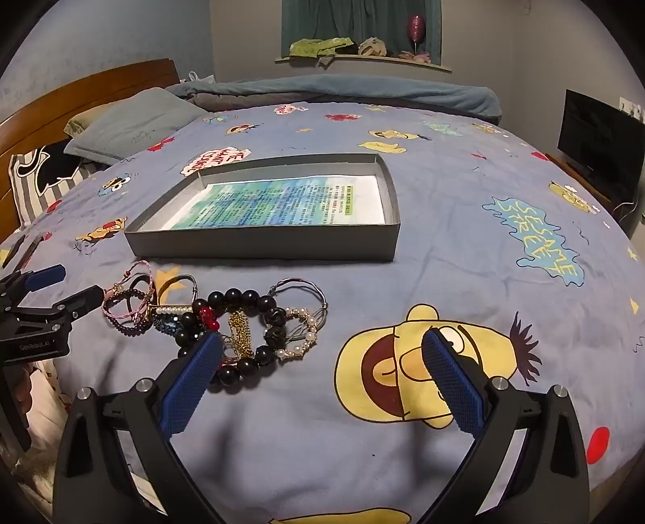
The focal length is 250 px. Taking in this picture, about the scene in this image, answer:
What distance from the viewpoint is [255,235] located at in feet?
0.649

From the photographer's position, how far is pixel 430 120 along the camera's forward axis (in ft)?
2.333

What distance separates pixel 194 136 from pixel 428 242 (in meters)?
0.836

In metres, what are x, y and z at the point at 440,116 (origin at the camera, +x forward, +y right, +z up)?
(0.795, 0.496, 0.606)

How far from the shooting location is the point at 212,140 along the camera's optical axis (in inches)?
25.06

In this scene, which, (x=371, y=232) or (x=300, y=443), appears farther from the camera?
(x=371, y=232)

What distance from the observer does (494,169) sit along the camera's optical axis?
0.377 m

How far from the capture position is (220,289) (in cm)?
20.2

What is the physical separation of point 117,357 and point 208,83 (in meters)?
1.514

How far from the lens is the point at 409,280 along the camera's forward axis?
18.2cm

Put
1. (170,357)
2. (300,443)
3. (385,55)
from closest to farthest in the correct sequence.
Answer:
(300,443)
(170,357)
(385,55)

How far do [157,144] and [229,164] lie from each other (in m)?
0.609

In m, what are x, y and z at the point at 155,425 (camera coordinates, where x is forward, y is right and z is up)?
(0.044, -0.043, -0.042)

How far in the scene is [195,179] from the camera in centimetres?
35.6

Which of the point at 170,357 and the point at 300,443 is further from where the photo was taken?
the point at 170,357

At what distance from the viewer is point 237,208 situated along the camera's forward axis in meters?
0.300

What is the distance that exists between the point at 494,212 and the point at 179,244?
370 millimetres

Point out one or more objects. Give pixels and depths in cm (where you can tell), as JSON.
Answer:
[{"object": "pearl bracelet", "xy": [300, 335]}, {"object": "big black bead bracelet", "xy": [238, 335]}, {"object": "dark TV", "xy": [601, 141]}, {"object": "folded blanket", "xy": [343, 91], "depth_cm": 98.7}, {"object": "blue cartoon-print cover", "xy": [444, 226], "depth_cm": 23.9}, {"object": "shallow grey box", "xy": [262, 244], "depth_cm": 20.4}]
